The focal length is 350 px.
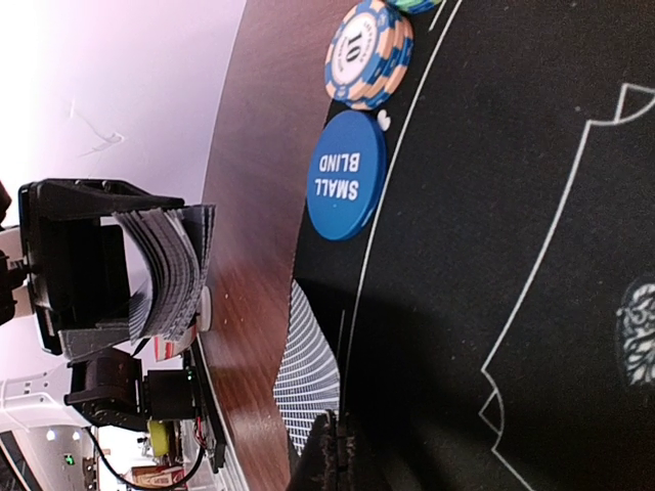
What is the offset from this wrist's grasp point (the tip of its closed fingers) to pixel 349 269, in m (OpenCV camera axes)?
(0.004, -0.045, 0.029)

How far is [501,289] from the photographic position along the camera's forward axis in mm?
69

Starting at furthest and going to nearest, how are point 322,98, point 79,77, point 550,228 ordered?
point 79,77, point 322,98, point 550,228

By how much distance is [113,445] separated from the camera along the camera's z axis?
108.44 inches

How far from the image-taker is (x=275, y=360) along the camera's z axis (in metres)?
0.184

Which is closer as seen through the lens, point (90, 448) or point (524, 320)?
point (524, 320)

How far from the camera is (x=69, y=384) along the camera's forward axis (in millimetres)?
271

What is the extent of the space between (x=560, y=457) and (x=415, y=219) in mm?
71

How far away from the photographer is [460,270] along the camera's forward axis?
8.0 centimetres

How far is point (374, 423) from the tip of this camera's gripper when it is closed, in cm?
1.7

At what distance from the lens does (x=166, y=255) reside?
0.427ft

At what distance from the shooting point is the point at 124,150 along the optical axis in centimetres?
42.3

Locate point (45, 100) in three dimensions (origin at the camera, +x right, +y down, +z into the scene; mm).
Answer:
(-397, -197, 337)

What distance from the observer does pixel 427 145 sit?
0.092 meters

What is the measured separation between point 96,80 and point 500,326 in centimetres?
52.2

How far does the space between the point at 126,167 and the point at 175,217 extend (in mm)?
392

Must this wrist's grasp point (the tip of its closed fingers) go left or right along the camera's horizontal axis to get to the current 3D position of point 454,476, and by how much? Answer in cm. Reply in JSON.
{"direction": "right", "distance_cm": 3.0}

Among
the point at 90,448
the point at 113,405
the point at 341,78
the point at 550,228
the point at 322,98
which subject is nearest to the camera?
the point at 550,228

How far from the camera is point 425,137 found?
92 millimetres

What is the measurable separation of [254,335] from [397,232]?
0.493 ft

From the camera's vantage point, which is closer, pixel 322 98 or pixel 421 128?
pixel 421 128

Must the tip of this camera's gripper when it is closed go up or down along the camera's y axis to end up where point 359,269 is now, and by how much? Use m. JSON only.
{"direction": "up", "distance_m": 0.046}

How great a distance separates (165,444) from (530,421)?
858 mm

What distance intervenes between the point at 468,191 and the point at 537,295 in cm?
3.0

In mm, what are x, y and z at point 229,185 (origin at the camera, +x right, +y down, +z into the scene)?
(-92, -51, 299)

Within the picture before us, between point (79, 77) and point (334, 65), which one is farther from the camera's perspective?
point (79, 77)

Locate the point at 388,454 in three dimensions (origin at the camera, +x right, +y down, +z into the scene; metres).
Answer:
(0.018, 0.067, 0.095)
